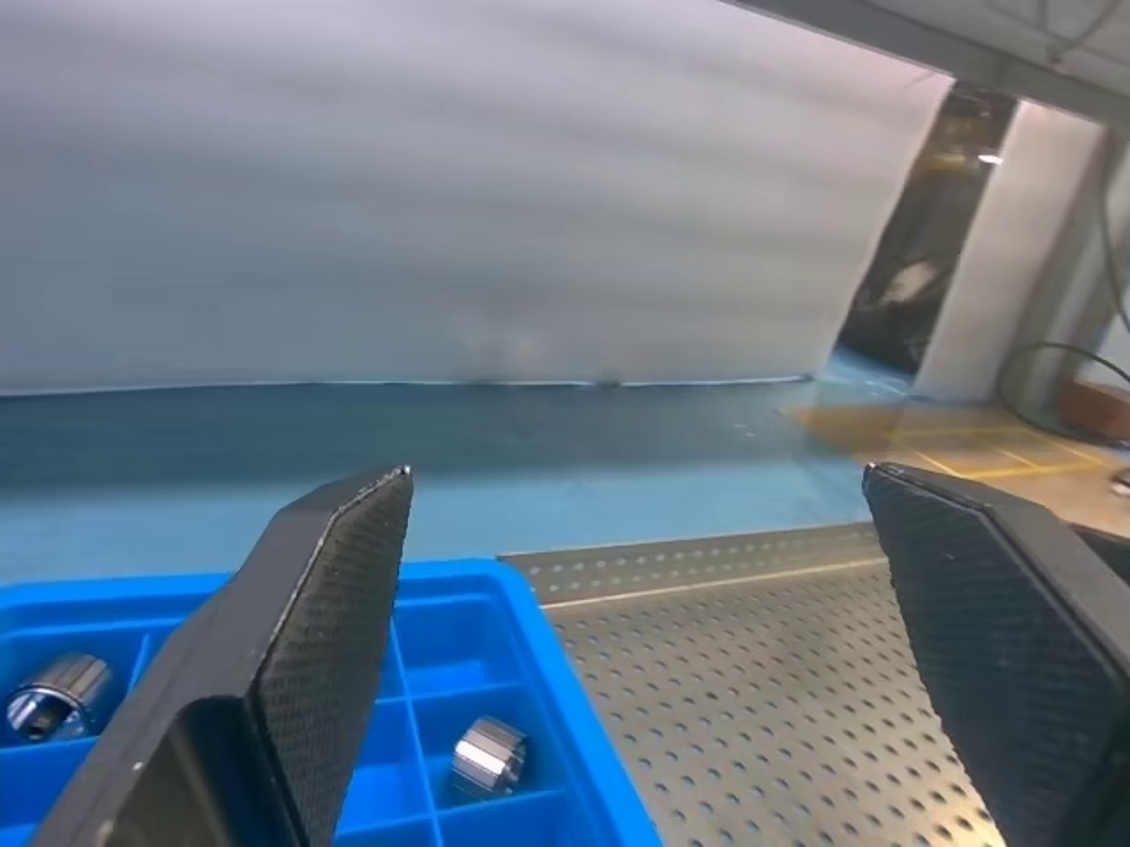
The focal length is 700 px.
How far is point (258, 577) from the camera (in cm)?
7.0
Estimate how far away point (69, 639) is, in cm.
28.2
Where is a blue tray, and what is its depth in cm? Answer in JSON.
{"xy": [472, 644], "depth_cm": 34.4}
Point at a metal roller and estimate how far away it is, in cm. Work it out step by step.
Location: (488, 763)
Opposite edges: (456, 744), (519, 776)
Size in the image = √((519 − 456)² + (776 − 744)²) = 71 px
Actual size ≈ 2.9 cm
Depth = focal length × actual size / size in the image = 700 × 2.9 / 71 = 28.6 cm
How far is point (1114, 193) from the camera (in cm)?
93.4
